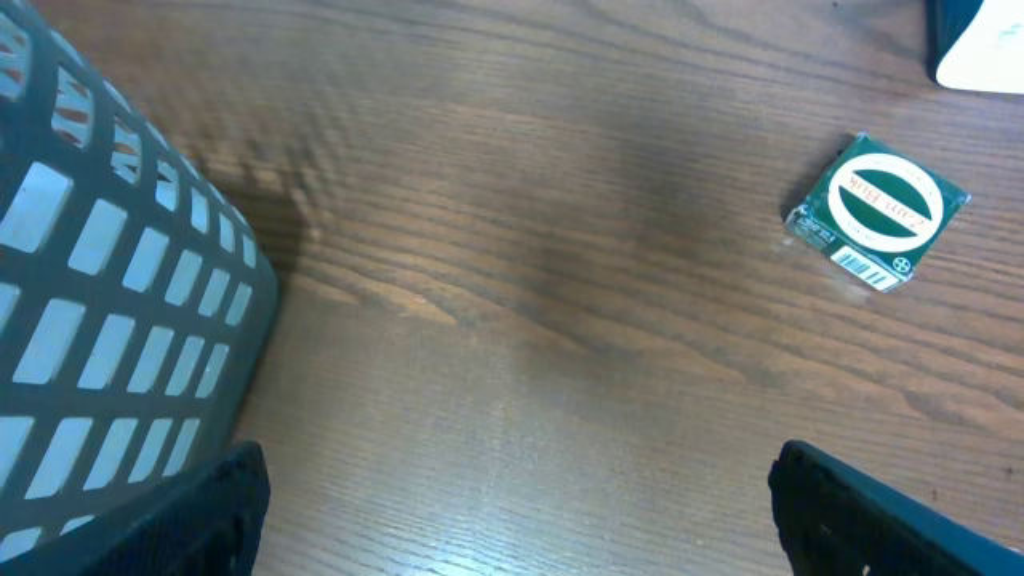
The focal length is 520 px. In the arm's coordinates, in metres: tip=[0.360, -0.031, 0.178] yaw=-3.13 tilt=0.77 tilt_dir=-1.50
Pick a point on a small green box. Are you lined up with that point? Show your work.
Small green box: pixel (880, 207)
Spot straight below the gripper: (534, 463)
Offset right in the picture ≈ 0.185 m
Offset up in the picture ≈ 0.130 m
Picture right, in the arm's axes = (cos(yaw), sin(yaw)) = (cos(-3.13), sin(-3.13)) = (-1.000, -0.012)
Picture up, in the arm's axes = (-sin(yaw), cos(yaw)) = (0.012, -1.000)
Move = offset right × picture right + offset up × picture up = 0.185 × (-1.000, -0.012) + 0.130 × (0.012, -1.000) = (-0.183, -0.132) m
New position = tip + move = (0.360, -0.031) + (-0.183, -0.132) = (0.177, -0.163) m
Distance to move = √((-0.183)² + (-0.132)²) = 0.226 m
Lined up (within 0.02 m)? 0.226 ≥ 0.02, so no
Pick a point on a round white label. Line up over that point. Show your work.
Round white label: pixel (884, 162)
Spot straight below the gripper: (534, 463)
Offset right in the picture ≈ 0.191 m
Offset up in the picture ≈ 0.156 m
Picture right, in the arm's axes = (cos(yaw), sin(yaw)) = (cos(-3.13), sin(-3.13)) = (-1.000, -0.012)
Picture up, in the arm's axes = (-sin(yaw), cos(yaw)) = (0.012, -1.000)
Move = offset right × picture right + offset up × picture up = 0.191 × (-1.000, -0.012) + 0.156 × (0.012, -1.000) = (-0.189, -0.158) m
New position = tip + move = (0.360, -0.031) + (-0.189, -0.158) = (0.171, -0.189) m
Distance to move = √((-0.189)² + (-0.158)²) = 0.246 m
Lined up before the move (within 0.02 m)? 0.246 ≥ 0.02, so no
